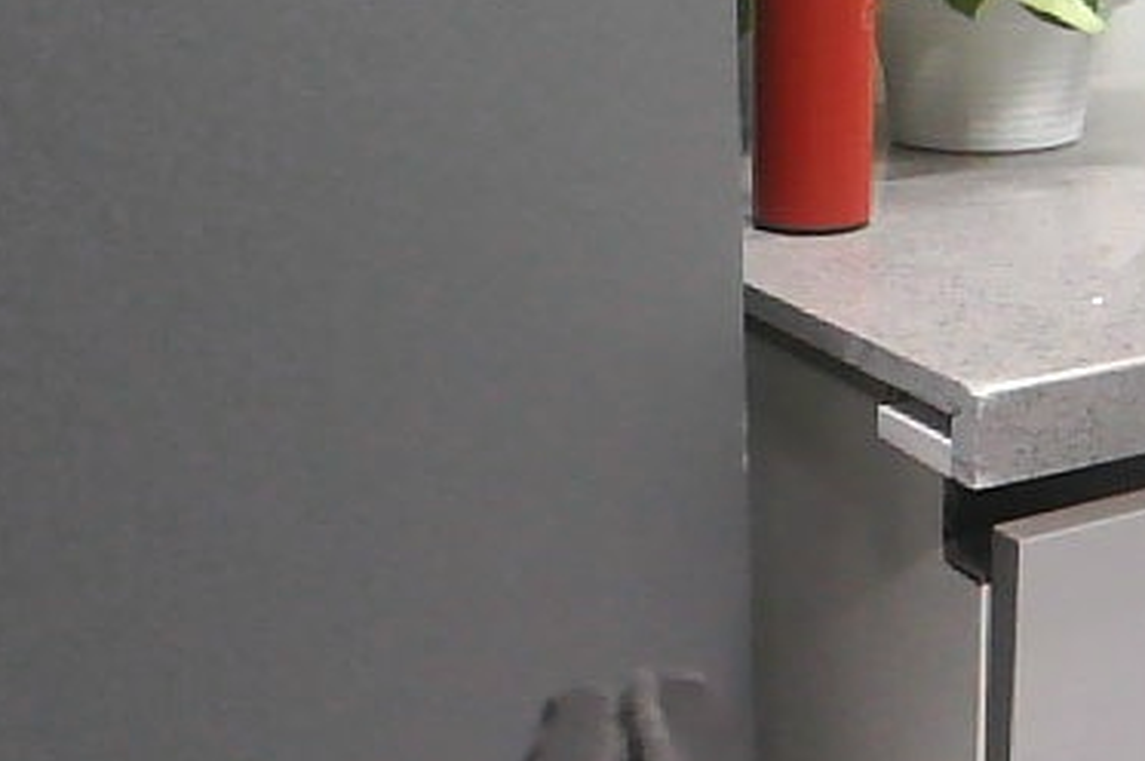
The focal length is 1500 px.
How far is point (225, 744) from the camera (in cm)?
50.9
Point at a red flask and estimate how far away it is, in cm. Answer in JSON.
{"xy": [815, 4], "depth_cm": 82.0}
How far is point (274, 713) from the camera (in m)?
0.517
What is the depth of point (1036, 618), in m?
0.672
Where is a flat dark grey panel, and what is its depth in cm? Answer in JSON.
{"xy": [161, 280], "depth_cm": 45.4}
